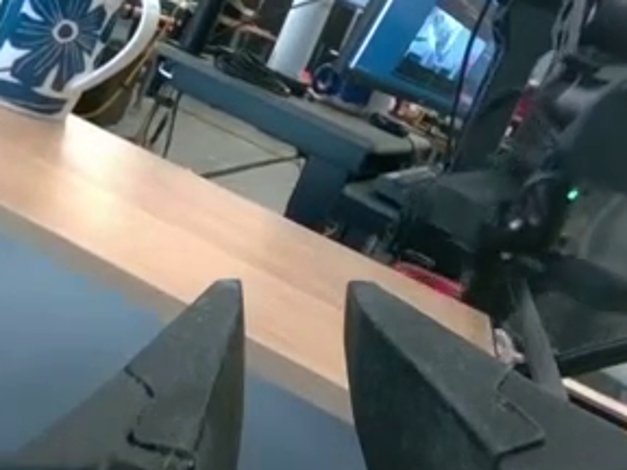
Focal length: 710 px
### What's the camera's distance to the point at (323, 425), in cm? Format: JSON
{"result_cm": 53.1}

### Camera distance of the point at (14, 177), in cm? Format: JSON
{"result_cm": 31.2}

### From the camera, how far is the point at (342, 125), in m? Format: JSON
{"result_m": 1.085}

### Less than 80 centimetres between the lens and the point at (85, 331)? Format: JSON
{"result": true}

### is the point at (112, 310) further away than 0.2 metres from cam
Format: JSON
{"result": true}

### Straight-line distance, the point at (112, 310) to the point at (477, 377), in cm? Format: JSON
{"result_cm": 50.8}

